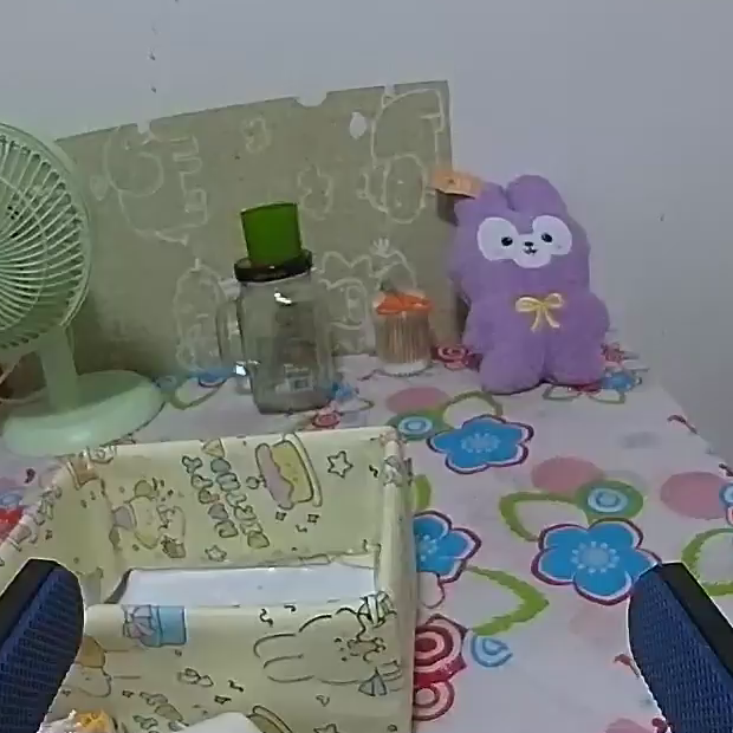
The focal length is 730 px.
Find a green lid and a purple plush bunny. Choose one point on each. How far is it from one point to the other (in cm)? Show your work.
Green lid: at (271, 228), depth ≈ 63.5 cm
Purple plush bunny: at (520, 255), depth ≈ 66.3 cm
Offset in the image plane ≈ 22.9 cm
Depth offset = 66.3 - 63.5 = 2.8 cm
Straight-line distance = √(offset in the image plane² + depth offset²) = √(22.9² + 2.8²) = 23.1 cm
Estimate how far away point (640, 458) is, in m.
0.52
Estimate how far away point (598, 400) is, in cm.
62.0
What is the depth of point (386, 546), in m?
0.30
